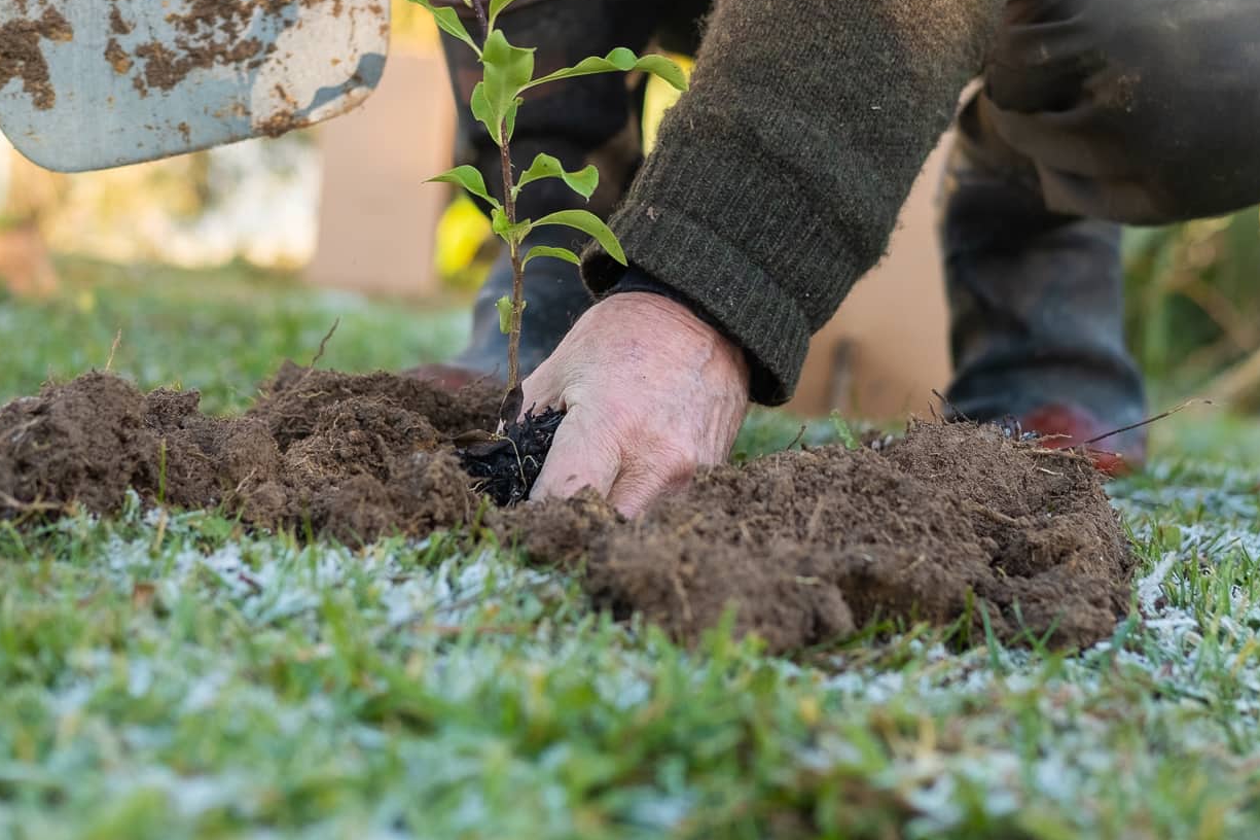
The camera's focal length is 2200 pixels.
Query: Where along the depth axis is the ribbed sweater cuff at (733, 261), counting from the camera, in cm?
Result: About 83 centimetres
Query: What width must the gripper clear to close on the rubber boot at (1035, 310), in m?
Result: About 0.10 metres
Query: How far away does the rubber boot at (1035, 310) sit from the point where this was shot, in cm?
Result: About 122 centimetres
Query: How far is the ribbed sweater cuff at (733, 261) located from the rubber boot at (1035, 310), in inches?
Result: About 17 inches
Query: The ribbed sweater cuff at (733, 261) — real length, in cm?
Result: About 9 centimetres
